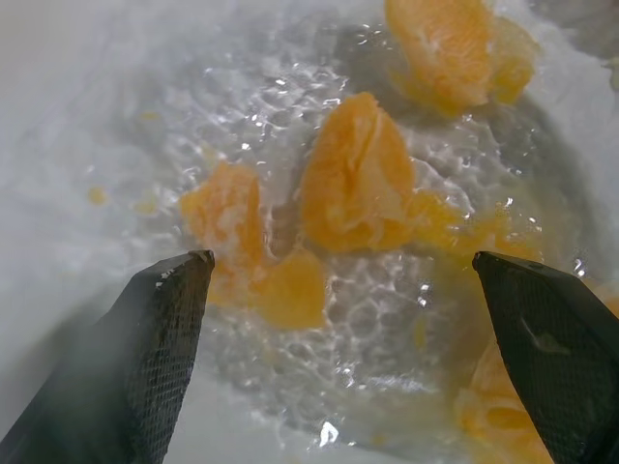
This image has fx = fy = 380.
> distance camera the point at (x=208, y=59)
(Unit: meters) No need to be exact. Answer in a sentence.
Looking through the camera, the point at (x=208, y=59) is about 0.12 meters away.
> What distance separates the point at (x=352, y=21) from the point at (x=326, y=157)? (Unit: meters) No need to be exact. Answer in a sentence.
The point at (x=352, y=21) and the point at (x=326, y=157) are 0.05 meters apart.
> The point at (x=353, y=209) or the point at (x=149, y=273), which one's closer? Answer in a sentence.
Out of the point at (x=149, y=273) and the point at (x=353, y=209), closest to the camera is the point at (x=149, y=273).
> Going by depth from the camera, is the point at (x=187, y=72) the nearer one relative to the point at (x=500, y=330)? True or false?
False.
